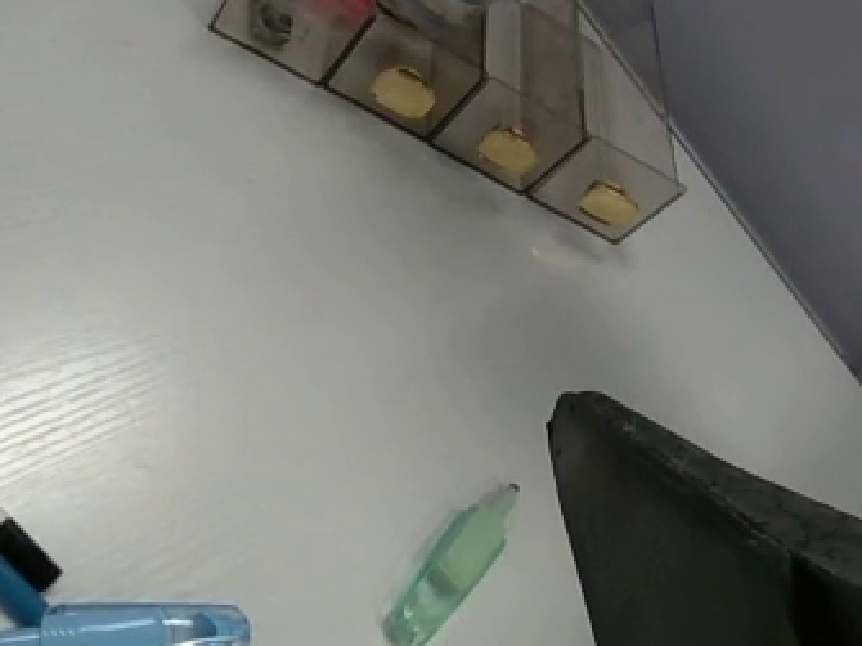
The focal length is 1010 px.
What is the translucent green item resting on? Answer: The translucent green item is resting on a white tabletop.
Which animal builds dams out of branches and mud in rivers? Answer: Beavers build dams out of branches and mud.
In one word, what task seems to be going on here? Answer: Tidying
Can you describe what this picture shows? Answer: A dark gripper finger reaches over a pale tabletop holding a green pen-like item, some blue and black items, and a row of clear tinted compartments with gold-coloured knobs.
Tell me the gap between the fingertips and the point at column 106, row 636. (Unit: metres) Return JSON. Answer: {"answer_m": 0.263}
